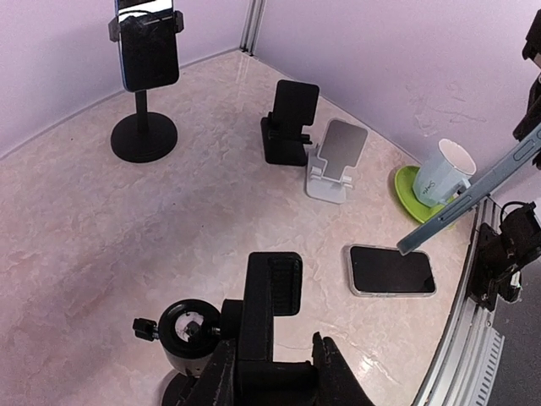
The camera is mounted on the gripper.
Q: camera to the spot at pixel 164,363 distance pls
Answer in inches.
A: 10.7 in.
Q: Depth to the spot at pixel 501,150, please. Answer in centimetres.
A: 51.7 cm.
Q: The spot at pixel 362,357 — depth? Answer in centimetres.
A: 32.2 cm.
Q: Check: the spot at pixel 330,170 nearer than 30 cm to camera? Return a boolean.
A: False
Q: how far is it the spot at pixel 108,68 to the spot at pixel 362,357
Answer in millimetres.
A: 639 mm.
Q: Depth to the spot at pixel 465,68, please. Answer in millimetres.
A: 482 mm.
